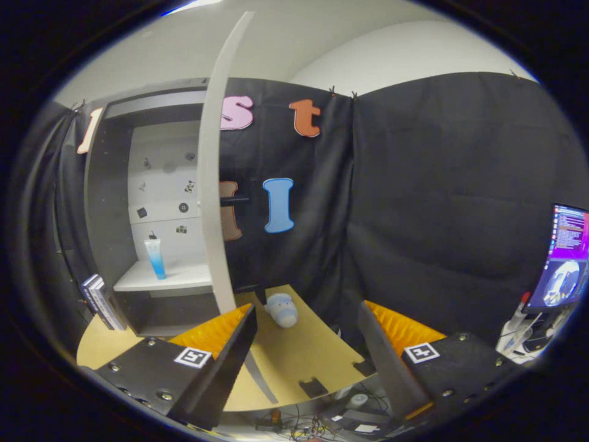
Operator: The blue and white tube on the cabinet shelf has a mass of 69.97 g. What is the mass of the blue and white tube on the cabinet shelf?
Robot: 69.97 g
Operator: Looking at this photo, what's the depth of the surface at <193, 209> (mm)?
Robot: 731
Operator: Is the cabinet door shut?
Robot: No, it's open.
Operator: Judging from the image, how far is the cabinet near <156, 202> from the tan table near <304, 362> (mm)?
Robot: 874
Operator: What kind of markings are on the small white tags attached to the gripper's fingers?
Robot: Black-and-white square marker patterns
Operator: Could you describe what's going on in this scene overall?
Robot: A two-fingered gripper with orange pads faces a tan table that holds an open grey cabinet. Inside the cabinet is a blue and white tube, and a pale rounded object sits on the table outside it. Black curtains with colourful letters hang behind, and a lit monitor is visible at the right.
Operator: What is the distance between the camera and the blue tube near <155, 258> (mm)?
Robot: 431
Operator: So how far away from us is the point near <281, 309> in this picture (mm)?
Robot: 803
